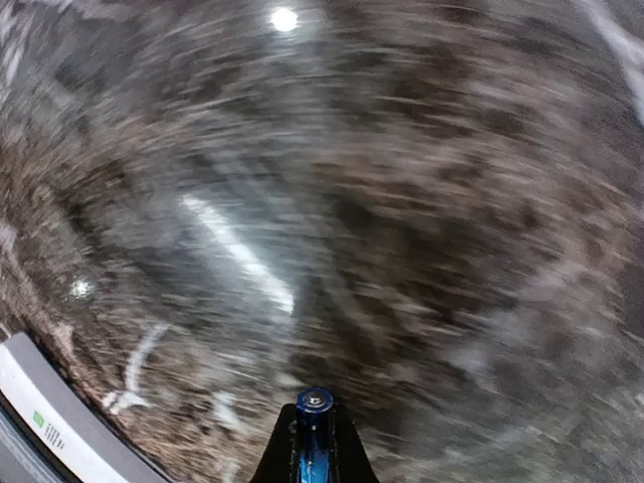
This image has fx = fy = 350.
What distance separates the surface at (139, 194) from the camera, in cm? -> 9.5 cm
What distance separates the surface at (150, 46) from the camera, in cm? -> 8.3 cm
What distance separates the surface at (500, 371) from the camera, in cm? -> 8.5 cm
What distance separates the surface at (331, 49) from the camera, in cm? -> 7.4 cm
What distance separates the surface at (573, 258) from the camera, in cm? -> 7.3 cm
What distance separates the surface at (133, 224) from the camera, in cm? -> 9.8 cm
